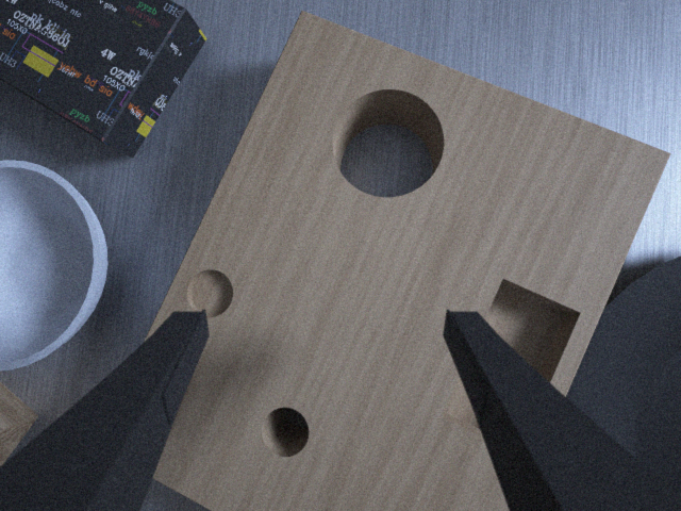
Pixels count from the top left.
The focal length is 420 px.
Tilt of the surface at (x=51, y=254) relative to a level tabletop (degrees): 0
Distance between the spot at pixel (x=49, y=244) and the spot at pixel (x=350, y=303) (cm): 15
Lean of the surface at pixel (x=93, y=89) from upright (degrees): 90
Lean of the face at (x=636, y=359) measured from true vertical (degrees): 69
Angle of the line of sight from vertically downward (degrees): 7
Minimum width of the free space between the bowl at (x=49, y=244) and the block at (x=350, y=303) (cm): 3
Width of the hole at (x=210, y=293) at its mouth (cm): 2
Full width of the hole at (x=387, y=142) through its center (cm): 4
